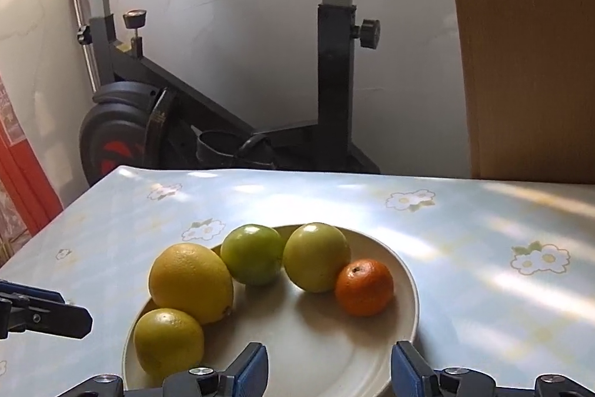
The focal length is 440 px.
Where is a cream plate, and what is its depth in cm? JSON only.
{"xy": [327, 356], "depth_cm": 26.7}
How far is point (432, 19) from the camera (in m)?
0.867
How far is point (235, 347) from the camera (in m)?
0.288
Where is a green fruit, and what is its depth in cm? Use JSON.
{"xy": [253, 249], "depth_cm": 31.2}
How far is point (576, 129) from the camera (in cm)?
36.1
